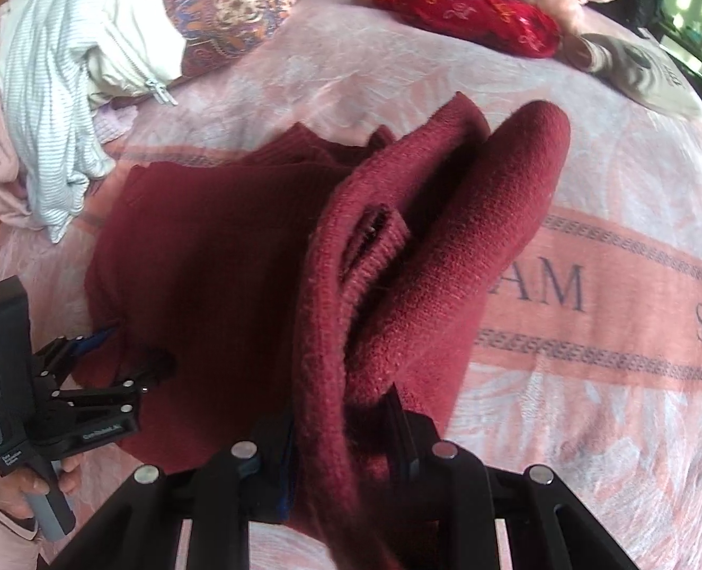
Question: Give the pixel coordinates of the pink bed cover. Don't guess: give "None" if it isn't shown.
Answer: column 607, row 292

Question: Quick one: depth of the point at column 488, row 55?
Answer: The estimated depth of the point at column 488, row 55 from the camera is 33.4cm.

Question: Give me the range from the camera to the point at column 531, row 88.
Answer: From the viewpoint of this photo, the point at column 531, row 88 is 30.3cm away.

